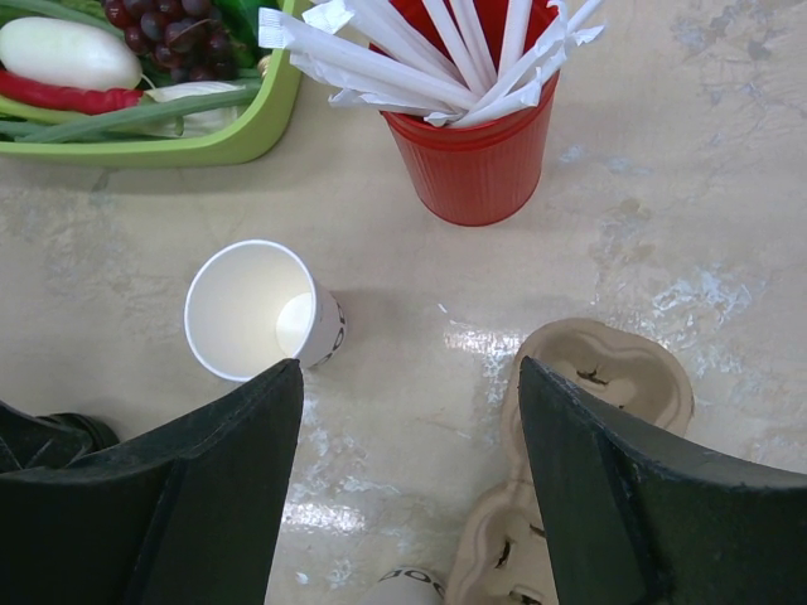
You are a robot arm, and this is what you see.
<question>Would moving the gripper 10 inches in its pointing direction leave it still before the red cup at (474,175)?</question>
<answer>no</answer>
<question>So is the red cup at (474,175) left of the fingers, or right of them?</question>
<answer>right</answer>
